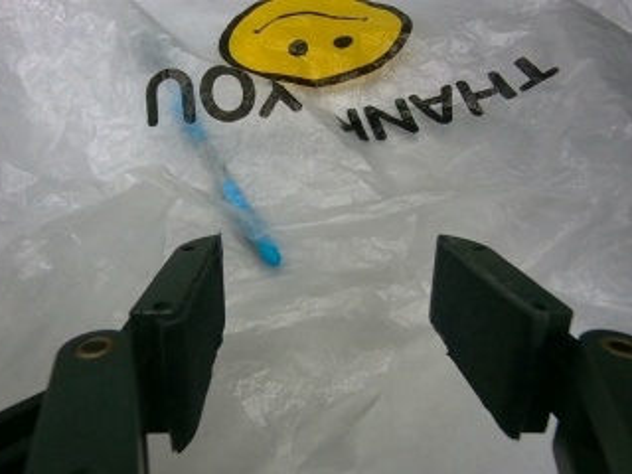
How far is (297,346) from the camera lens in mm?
173

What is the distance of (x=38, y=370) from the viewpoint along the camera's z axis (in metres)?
0.161

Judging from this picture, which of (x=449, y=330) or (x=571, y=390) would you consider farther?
(x=449, y=330)

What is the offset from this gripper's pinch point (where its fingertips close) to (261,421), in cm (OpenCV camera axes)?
(-2.4, 6.1, 4.4)

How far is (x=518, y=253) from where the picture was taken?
19.9cm

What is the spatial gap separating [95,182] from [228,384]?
119 millimetres

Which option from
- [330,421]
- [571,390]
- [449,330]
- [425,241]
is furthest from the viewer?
[425,241]

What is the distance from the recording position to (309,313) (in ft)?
0.592

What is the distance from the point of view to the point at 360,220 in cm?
20.4

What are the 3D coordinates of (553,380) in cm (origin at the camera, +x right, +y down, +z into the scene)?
(4.1, 2.5, 7.5)

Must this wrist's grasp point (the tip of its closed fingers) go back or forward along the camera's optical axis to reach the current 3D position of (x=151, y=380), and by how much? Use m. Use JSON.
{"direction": "back", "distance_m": 0.043}

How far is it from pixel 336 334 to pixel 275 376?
0.098 ft

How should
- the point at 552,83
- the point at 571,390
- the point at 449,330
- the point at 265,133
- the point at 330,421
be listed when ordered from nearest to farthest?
the point at 571,390, the point at 449,330, the point at 330,421, the point at 265,133, the point at 552,83

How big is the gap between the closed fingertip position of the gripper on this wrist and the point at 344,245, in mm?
84

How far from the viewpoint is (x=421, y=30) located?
0.281 m

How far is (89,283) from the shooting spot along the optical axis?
179 mm

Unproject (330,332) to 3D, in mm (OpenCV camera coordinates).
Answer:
(6, 39, 176)

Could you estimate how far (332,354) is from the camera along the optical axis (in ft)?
0.564

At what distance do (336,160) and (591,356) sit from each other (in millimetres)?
169

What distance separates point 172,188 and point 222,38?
11.8 cm

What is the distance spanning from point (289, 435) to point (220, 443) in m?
0.025

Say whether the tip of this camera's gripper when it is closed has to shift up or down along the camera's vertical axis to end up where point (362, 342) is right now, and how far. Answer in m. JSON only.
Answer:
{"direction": "down", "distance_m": 0.035}

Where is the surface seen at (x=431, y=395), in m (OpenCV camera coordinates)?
(0.044, 0.061, 0.166)

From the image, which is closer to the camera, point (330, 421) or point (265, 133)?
point (330, 421)

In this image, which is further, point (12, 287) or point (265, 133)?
point (265, 133)

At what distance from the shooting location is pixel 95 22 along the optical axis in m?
0.269

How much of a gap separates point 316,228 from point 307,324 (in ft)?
0.155
